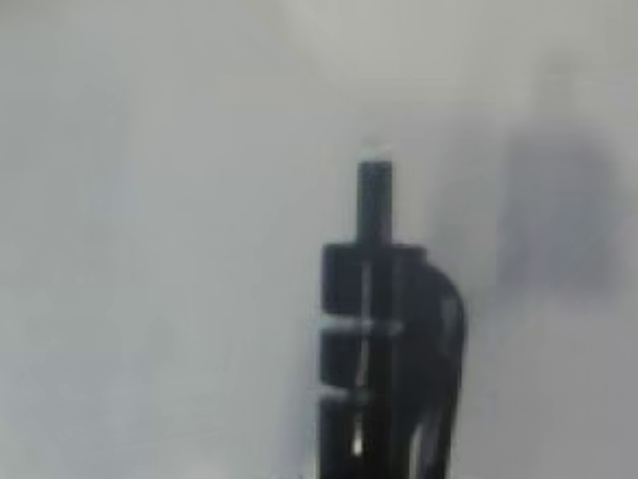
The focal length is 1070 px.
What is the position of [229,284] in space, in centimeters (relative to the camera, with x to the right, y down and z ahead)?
(-1.4, 0.7, 16.4)

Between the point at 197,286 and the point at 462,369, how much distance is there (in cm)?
4.3

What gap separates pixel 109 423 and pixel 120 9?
0.206 feet

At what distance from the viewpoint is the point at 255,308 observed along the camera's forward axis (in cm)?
16.4

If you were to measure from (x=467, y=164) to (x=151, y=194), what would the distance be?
0.160 ft

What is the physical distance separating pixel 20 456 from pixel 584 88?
10.3 cm

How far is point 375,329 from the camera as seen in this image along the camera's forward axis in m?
0.113

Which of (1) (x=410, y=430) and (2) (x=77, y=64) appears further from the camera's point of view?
(2) (x=77, y=64)

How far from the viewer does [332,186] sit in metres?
0.165

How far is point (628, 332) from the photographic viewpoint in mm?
166

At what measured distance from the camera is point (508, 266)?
0.165 metres

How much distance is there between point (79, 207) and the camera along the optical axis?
0.164 meters

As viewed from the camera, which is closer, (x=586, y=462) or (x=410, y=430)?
(x=410, y=430)

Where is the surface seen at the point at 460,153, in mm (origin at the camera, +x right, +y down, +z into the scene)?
(22, -13, 166)

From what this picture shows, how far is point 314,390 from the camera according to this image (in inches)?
6.46

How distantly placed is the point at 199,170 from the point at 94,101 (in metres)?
0.019

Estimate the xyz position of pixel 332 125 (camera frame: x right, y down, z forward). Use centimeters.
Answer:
(0.2, -1.8, 16.5)

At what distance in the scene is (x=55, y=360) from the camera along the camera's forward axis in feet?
0.537

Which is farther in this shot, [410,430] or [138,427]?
[138,427]

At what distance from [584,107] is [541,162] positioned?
11mm

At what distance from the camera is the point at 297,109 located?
0.165 meters
